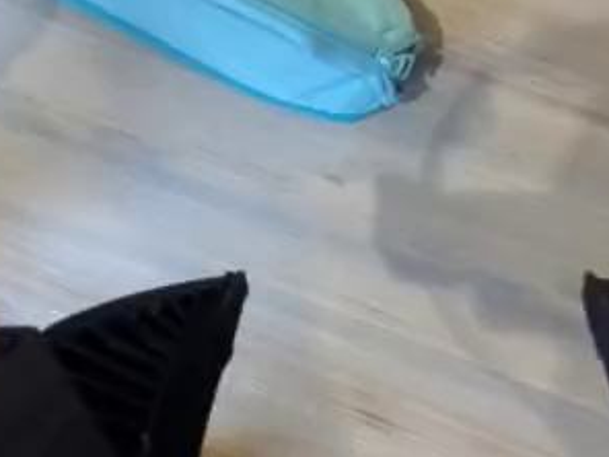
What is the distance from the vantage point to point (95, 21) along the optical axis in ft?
1.411

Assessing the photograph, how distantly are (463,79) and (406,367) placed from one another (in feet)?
0.536

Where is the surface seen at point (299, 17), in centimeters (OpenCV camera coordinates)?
(-0.2, -8.6, 31.1)

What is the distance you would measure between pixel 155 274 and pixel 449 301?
6.75 inches

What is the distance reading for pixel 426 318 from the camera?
16.30 inches

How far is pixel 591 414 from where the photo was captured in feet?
1.310

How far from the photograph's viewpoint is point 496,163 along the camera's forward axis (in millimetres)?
385

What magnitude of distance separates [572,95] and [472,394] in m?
0.173

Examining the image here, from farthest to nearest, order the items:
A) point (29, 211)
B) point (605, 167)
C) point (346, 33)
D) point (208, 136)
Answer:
point (29, 211) > point (208, 136) > point (605, 167) > point (346, 33)

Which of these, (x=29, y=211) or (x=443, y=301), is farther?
(x=29, y=211)

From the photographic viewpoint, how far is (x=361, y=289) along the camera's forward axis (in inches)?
16.58

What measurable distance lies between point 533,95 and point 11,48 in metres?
0.291

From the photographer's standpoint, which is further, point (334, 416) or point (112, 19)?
point (334, 416)

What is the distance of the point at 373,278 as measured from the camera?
418 mm

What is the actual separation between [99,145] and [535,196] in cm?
24.5

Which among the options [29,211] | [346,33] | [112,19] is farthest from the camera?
[29,211]

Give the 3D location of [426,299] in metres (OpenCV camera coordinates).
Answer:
(0.068, 0.039, 0.412)

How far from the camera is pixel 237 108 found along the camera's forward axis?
1.374 feet

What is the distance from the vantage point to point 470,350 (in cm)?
41.1

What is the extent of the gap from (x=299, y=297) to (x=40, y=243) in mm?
159

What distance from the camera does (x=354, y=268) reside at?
42.0cm

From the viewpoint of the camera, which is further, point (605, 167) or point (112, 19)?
point (112, 19)

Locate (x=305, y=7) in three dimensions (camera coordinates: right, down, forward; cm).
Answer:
(0.1, -9.2, 31.4)
